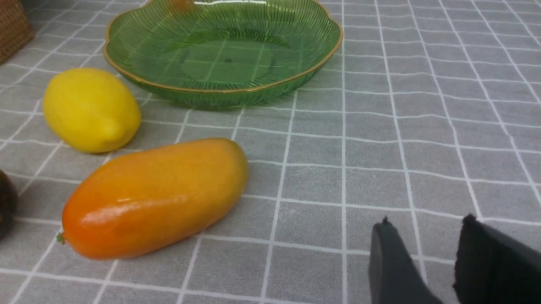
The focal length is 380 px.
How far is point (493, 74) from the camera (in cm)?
42.1
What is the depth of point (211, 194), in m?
0.23
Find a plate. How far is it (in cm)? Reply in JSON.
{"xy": [218, 54], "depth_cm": 44.4}
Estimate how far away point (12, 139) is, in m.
0.33
